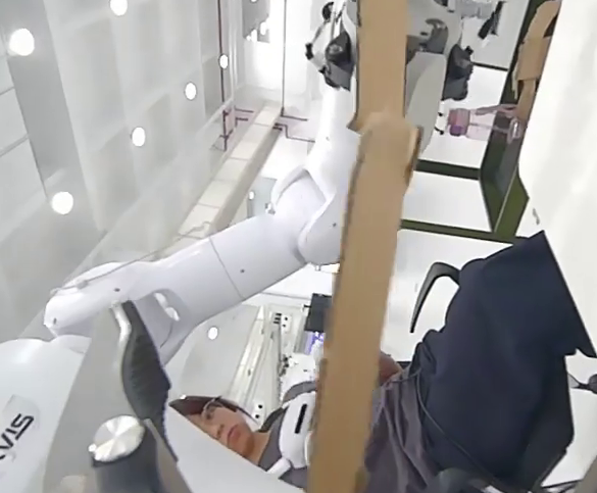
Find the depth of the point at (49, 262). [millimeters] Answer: 5409 mm
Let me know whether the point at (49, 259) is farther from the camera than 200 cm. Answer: Yes
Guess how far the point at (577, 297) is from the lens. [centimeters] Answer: 41.9 cm
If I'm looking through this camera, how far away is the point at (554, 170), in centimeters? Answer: 50.4 cm
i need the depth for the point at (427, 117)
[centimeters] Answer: 25.7 cm
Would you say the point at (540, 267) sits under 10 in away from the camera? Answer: No
